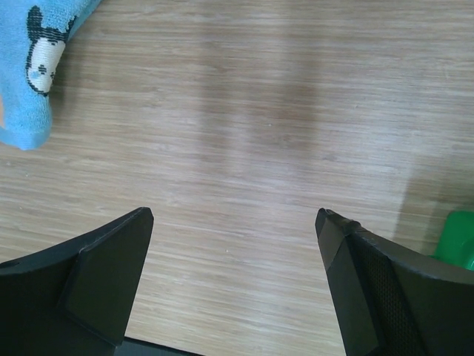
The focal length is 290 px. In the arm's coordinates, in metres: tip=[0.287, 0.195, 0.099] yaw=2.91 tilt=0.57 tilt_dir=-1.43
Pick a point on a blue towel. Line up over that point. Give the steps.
Blue towel: pixel (37, 27)
Spot straight below the gripper: (258, 165)
Error right in the image ≈ -0.140 m
Error up in the image ≈ 0.094 m
Image right, in the arm's axes = (cos(yaw), sin(yaw)) = (cos(2.91), sin(2.91)) = (-0.973, 0.230)
Image up, in the arm's axes = (-sin(yaw), cos(yaw)) = (-0.230, -0.973)
Move = error right · image right + error up · image up = -0.140 · (-0.973, 0.230) + 0.094 · (-0.230, -0.973) = (0.115, -0.124) m
Target = tip + move = (0.287, 0.195) + (0.115, -0.124) = (0.402, 0.071) m
Distance to move = √(0.115² + (-0.124)²) = 0.169 m
Already lined up (within 0.02 m)? 0.169 ≥ 0.02, so no
